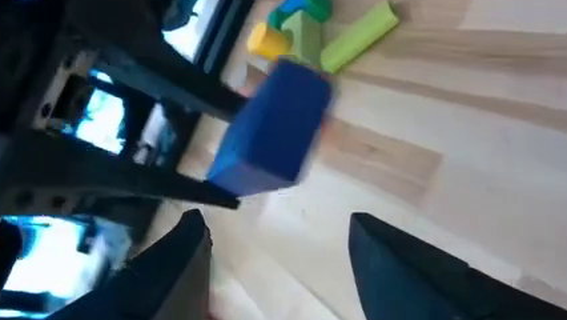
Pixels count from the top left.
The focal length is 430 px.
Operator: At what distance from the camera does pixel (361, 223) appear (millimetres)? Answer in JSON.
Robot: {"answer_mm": 102}
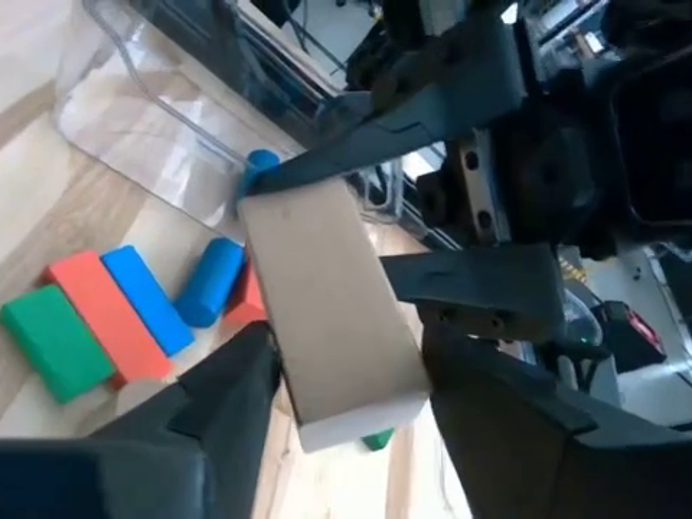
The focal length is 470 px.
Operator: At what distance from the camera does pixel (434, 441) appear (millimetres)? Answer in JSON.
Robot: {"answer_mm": 433}
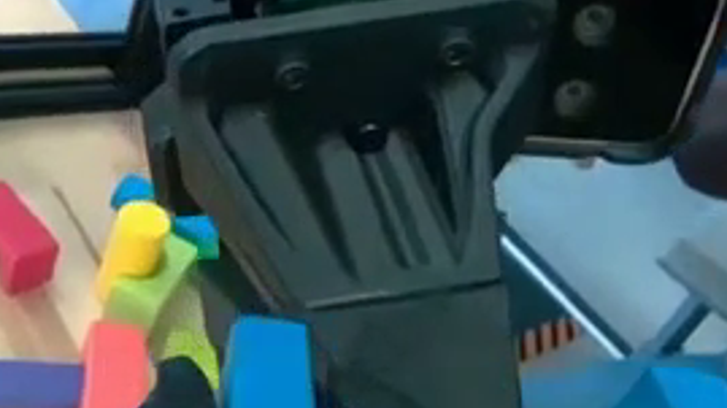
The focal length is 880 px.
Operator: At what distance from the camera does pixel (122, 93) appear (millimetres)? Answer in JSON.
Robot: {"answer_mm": 631}
